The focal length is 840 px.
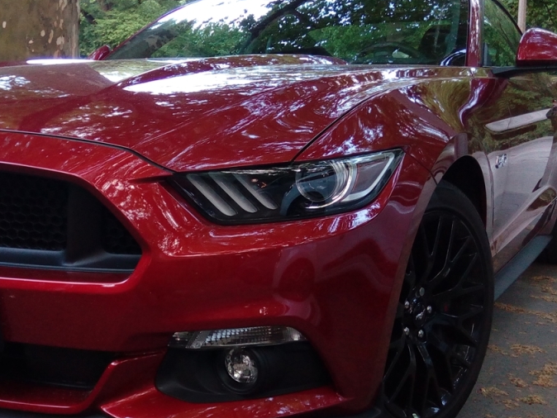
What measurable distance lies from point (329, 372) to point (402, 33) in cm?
169

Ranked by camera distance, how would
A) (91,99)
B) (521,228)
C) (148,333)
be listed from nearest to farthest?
(148,333)
(91,99)
(521,228)

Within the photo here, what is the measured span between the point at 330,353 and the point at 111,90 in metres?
0.88

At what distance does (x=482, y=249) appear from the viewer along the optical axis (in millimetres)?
2490

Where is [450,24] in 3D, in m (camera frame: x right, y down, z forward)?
(0.63, -0.68, 3.24)

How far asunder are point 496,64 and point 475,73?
661 mm

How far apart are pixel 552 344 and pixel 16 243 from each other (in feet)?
7.48

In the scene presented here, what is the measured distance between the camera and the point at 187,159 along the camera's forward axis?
1773 millimetres

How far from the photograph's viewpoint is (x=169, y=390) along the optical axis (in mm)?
1788

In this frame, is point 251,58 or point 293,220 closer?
point 293,220

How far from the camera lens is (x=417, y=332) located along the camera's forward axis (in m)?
2.26

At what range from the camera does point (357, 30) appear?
10.6 feet

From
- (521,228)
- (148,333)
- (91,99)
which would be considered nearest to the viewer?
(148,333)

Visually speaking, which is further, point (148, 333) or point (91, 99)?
point (91, 99)

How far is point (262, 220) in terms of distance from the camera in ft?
5.83

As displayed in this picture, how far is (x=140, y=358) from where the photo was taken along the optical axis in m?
1.76

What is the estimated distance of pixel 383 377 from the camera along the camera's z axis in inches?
80.1

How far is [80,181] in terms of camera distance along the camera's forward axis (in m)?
1.73

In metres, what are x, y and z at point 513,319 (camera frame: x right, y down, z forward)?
(1.00, 0.47, 3.72)

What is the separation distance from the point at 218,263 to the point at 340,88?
64 centimetres

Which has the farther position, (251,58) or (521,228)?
(521,228)

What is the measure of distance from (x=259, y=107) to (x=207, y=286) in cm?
47

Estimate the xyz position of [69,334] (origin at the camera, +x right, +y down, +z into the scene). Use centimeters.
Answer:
(-44, 27, 175)
